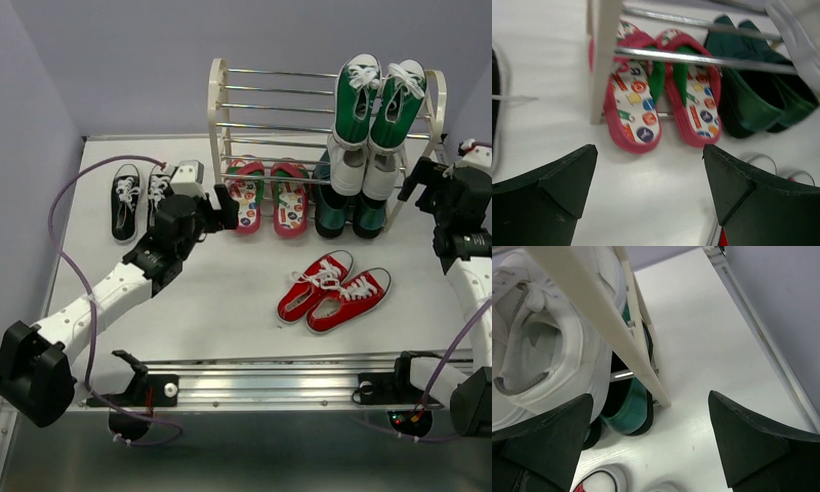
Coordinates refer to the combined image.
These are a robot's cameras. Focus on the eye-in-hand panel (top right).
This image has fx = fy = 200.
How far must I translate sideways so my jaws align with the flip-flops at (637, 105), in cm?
2.6 centimeters left
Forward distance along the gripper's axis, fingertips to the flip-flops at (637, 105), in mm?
146 millimeters
